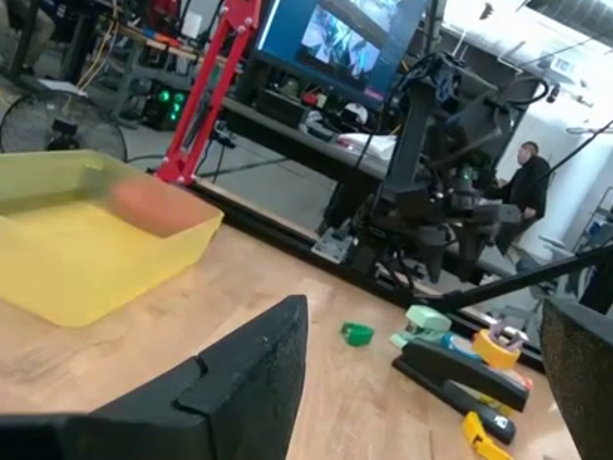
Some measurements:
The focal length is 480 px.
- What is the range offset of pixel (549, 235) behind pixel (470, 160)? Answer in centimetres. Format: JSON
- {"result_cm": 383.4}
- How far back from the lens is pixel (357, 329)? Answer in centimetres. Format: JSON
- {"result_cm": 58.5}
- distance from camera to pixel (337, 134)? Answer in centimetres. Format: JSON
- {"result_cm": 129.6}
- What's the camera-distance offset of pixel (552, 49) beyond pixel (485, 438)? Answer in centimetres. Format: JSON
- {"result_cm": 387.6}
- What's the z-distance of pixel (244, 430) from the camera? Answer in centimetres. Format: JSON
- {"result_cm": 7.2}
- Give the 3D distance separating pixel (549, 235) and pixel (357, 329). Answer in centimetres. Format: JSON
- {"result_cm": 447.2}
